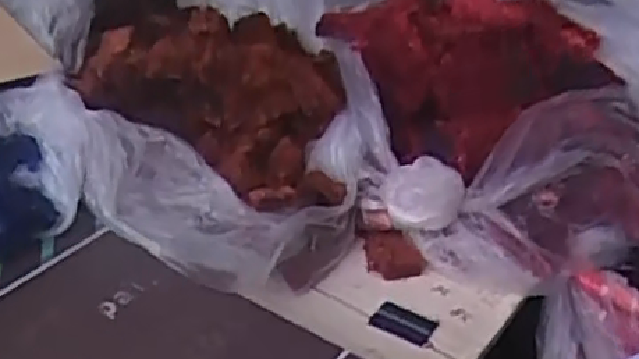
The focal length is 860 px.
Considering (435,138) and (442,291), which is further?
(435,138)

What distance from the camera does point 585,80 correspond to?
3.145 ft

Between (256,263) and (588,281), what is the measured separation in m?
0.334

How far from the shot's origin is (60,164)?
0.757m

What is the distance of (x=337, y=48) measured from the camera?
938 mm

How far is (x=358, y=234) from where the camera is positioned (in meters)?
0.861

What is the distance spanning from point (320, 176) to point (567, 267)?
0.258m

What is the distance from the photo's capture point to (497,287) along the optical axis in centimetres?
82.4

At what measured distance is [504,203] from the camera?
84.5cm

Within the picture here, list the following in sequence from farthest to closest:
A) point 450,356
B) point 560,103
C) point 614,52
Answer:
point 614,52 → point 560,103 → point 450,356

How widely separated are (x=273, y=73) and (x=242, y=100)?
4.9 cm

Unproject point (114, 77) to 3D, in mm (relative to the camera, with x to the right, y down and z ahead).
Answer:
(-205, -103, 854)

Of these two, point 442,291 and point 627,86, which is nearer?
point 442,291

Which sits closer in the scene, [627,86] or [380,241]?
[380,241]

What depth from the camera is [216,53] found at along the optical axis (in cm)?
91.1

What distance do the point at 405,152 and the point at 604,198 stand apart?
214 millimetres

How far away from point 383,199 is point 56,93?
328 mm

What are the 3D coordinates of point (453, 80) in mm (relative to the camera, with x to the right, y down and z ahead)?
(145, -109, 942)

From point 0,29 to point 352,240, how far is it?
16.72 inches

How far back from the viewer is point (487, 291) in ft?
2.700

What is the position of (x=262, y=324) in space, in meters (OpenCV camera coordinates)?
(-0.044, 0.113, 0.665)

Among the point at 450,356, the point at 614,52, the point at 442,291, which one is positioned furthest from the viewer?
the point at 614,52

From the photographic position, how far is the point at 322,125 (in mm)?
900
